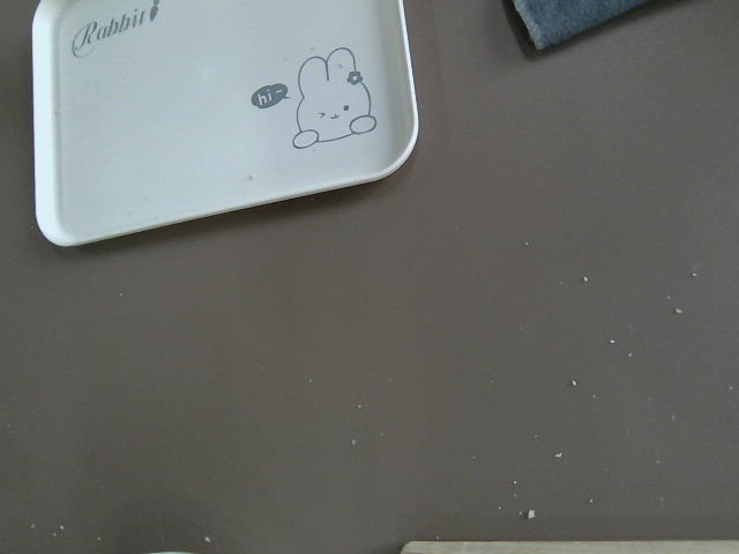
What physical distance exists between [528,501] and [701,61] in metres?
0.264

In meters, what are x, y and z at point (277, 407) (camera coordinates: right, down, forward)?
(-0.062, 0.088, 0.354)

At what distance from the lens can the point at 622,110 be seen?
0.306 metres

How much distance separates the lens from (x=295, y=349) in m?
0.354

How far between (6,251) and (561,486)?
45.6cm

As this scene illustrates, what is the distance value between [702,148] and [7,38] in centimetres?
55.1

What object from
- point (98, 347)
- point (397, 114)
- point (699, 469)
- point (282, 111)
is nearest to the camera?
point (699, 469)

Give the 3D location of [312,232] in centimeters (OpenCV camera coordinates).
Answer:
(-3.9, -2.9, 35.9)

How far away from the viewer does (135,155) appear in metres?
0.409

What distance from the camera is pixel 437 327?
327 millimetres

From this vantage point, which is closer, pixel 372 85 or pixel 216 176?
pixel 372 85

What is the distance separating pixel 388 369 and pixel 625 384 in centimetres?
13.4

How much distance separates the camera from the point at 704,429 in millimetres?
278

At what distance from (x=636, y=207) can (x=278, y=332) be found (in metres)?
0.232

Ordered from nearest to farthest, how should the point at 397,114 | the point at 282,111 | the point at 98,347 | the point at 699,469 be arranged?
the point at 699,469, the point at 397,114, the point at 282,111, the point at 98,347

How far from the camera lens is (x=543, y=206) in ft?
1.032

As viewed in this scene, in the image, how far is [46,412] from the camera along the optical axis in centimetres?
41.3

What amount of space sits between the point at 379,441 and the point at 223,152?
0.228m

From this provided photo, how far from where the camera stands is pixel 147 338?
1.283 feet

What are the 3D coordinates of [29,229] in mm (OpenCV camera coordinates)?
(-280, -38, 437)

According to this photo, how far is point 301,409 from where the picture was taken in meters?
0.348

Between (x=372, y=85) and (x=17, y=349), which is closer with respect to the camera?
(x=372, y=85)

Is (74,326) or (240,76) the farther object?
(74,326)
